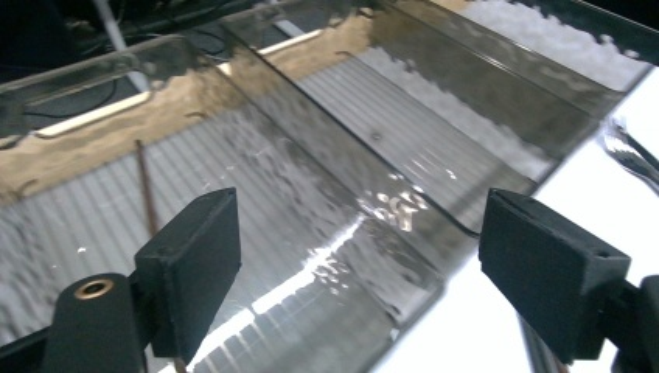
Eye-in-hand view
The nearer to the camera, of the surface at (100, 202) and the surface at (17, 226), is the surface at (17, 226).
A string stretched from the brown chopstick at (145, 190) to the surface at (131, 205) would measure 1.5 centimeters.
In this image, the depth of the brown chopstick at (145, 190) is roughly 25.6 centimeters.
